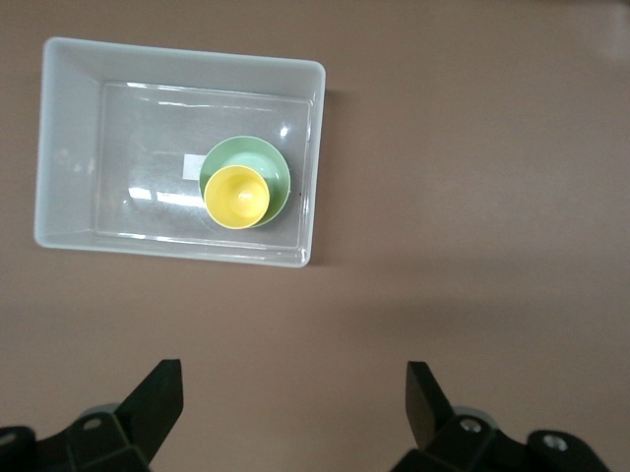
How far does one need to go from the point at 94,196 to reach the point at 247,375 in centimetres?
33.4

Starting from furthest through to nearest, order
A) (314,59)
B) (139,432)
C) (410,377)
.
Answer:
(314,59) > (410,377) > (139,432)

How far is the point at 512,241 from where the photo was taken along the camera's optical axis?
0.557 meters

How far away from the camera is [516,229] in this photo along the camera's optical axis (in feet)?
1.826

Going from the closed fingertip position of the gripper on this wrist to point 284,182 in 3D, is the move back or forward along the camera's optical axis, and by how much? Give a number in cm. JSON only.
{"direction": "forward", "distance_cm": 34.9}

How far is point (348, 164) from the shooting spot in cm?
54.4

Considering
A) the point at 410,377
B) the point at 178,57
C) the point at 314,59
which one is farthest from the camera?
the point at 314,59

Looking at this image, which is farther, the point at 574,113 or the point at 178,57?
the point at 574,113

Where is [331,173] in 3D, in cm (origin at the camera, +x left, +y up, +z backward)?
(-1.9, 9.5, -54.4)

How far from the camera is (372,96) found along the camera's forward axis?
54.2cm

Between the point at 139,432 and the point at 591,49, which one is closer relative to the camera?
the point at 139,432

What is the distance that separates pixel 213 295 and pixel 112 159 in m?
0.237

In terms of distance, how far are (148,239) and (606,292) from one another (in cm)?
67.8

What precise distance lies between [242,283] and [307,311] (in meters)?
0.101

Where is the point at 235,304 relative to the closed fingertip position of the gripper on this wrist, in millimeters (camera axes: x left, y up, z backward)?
(108, -30, -383)

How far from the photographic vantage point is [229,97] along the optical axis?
53.4 centimetres

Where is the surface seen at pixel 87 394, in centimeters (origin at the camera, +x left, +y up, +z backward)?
(33.3, -22.3, -54.5)

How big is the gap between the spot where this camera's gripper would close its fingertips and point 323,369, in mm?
411

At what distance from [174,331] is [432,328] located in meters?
0.374

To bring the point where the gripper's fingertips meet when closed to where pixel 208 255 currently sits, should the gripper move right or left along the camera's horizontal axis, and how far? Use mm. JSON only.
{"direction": "left", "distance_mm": 124}

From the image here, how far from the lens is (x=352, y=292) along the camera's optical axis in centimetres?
55.2

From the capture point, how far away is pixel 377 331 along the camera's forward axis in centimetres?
55.5

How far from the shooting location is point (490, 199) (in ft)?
1.816

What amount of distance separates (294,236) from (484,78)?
356 millimetres

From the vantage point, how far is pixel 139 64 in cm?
46.8

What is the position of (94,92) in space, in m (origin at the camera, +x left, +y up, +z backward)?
(0.307, 0.203, -0.520)

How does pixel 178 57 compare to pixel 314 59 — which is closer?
pixel 178 57
